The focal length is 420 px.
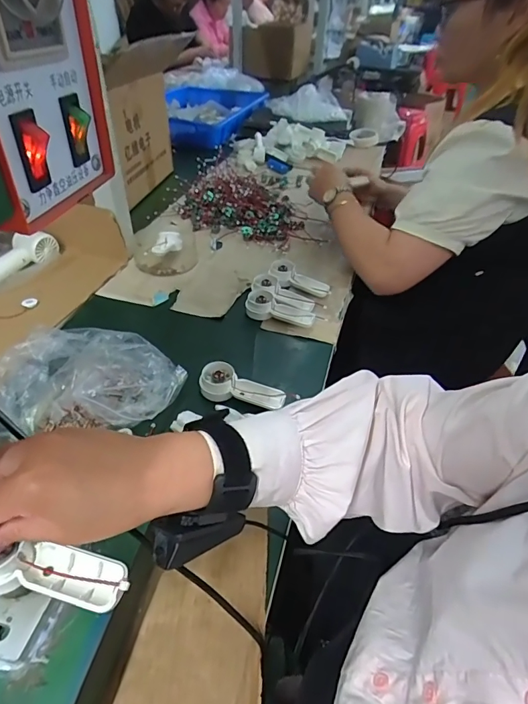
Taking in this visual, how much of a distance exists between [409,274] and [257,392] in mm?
368

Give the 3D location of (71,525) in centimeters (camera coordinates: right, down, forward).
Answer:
(-11.3, 10.1, 24.4)

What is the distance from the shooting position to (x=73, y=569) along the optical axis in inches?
11.00

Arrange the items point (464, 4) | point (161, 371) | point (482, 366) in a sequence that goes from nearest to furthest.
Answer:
point (161, 371) < point (464, 4) < point (482, 366)

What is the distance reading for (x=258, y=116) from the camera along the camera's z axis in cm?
144.5

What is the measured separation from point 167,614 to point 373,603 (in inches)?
7.13

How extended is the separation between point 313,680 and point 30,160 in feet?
1.585

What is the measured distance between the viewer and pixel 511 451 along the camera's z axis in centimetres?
28.4

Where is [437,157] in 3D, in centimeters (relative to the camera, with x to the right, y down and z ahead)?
(26.9, -30.1, 64.9)

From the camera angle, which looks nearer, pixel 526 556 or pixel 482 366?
pixel 526 556

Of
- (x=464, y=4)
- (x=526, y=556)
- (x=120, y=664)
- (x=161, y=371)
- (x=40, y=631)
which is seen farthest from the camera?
(x=464, y=4)

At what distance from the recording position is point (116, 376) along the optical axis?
534 millimetres

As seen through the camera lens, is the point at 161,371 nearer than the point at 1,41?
No

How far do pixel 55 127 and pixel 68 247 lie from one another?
2.142 feet

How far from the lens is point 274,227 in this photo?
0.858 meters

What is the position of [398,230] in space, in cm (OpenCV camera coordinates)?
(21.9, -19.8, 68.4)

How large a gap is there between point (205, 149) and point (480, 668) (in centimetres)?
140.2

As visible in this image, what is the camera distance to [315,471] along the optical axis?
1.021 ft

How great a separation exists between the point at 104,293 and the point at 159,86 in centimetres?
59.3

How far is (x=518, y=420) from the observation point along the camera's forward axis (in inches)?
10.99

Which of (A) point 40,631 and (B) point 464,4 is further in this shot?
(B) point 464,4

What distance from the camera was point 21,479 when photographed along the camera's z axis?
229 millimetres

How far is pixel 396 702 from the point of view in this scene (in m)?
0.298
